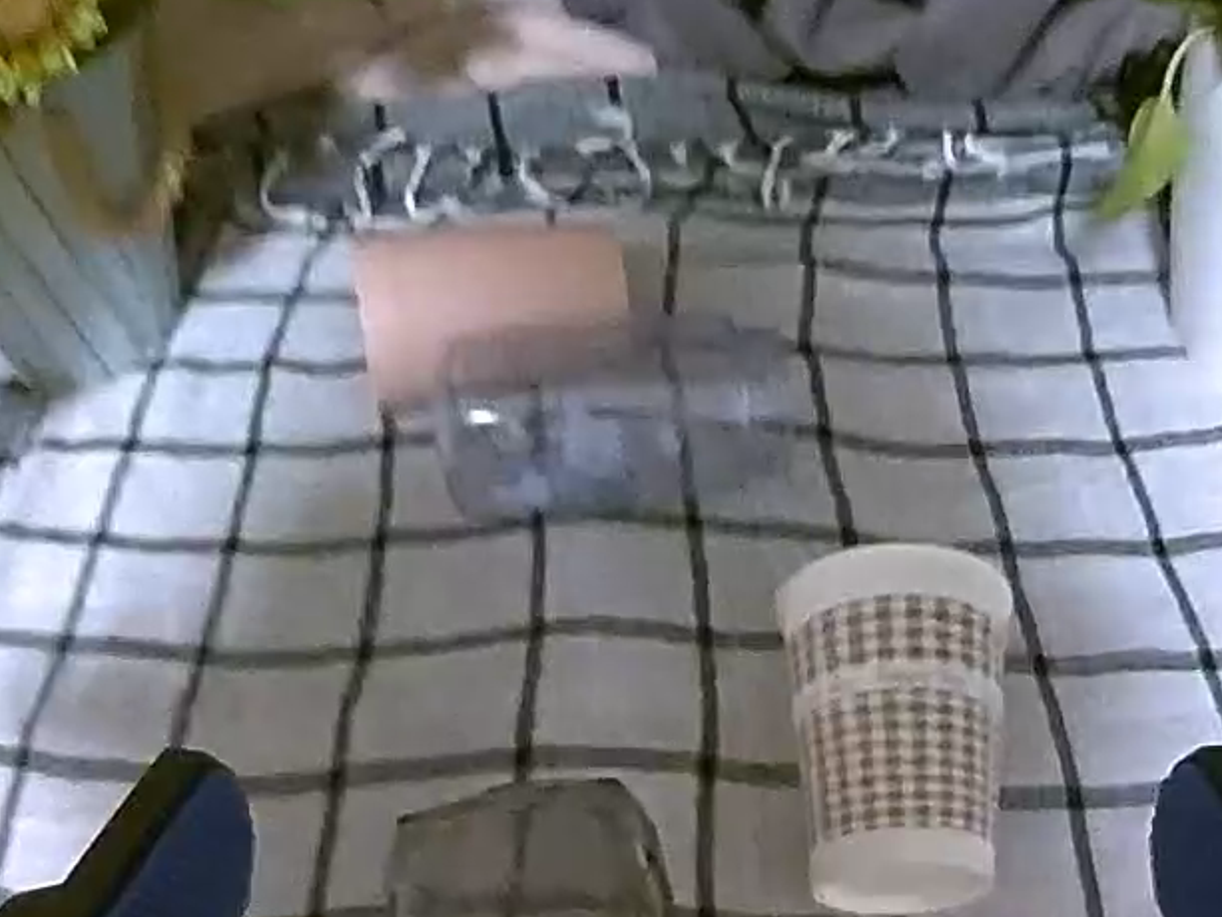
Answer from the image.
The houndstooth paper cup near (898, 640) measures 57 millimetres across.
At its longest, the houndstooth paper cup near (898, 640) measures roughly 103 millimetres.
